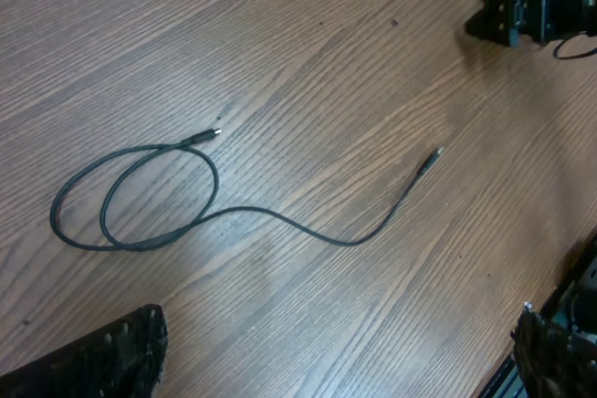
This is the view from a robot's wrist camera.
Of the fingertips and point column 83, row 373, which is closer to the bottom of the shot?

Point column 83, row 373

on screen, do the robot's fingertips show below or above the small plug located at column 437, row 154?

Below

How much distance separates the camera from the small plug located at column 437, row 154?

48.2 cm

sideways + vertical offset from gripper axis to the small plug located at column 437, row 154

Right: 12.2 cm; down: 8.6 cm

